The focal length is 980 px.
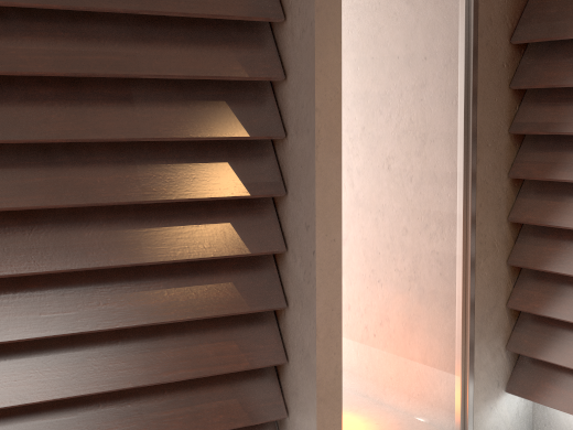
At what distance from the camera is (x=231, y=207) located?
3.23m

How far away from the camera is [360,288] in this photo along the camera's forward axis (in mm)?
3861

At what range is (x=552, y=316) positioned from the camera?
13.0 feet

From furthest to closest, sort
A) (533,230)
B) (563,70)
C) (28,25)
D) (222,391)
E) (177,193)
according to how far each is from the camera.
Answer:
(533,230) → (563,70) → (222,391) → (177,193) → (28,25)

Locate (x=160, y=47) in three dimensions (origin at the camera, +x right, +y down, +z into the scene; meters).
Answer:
(-0.39, -0.51, 3.02)

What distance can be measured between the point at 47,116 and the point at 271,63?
0.75 metres

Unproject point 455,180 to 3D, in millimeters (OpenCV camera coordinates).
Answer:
(708, -145, 4061)

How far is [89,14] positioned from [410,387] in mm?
2021

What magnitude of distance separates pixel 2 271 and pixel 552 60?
2.36 m

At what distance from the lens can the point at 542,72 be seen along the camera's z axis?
3984 mm

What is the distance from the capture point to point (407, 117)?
3.91 meters

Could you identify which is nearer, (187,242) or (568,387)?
(187,242)

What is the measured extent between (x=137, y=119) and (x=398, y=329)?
5.04 feet

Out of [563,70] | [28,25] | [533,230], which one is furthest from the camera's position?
[533,230]

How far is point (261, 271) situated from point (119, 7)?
977 millimetres

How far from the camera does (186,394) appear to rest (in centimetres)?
319

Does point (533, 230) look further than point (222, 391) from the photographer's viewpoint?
Yes

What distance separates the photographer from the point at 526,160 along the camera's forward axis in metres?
4.11

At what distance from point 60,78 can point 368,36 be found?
52.6 inches

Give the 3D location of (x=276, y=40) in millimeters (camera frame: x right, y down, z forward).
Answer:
(-34, -580, 3255)

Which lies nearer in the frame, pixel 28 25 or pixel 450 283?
pixel 28 25

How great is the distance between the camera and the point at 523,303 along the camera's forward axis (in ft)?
13.6

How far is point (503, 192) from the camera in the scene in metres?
4.16
